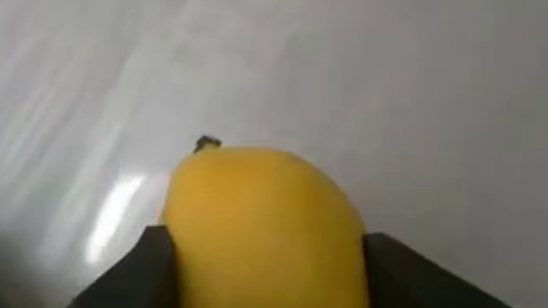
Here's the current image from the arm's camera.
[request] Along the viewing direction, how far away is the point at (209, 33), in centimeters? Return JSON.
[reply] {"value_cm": 15.7}
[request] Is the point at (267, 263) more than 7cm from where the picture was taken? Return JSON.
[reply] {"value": true}
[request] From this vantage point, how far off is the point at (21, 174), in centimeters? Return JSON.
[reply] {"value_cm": 14.5}
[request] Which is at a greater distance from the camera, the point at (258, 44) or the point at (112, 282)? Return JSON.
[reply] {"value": "point at (258, 44)"}
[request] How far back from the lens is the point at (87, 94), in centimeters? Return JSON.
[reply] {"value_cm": 15.1}
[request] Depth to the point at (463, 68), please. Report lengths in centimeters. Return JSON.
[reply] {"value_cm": 16.1}
